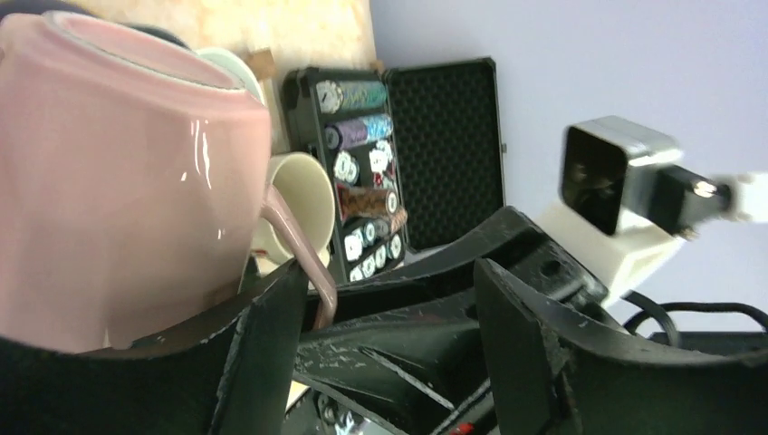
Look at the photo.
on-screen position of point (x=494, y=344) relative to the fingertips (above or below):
Below.
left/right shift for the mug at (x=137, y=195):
Left: 6.3 centimeters.
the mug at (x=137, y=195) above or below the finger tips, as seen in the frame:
Above.
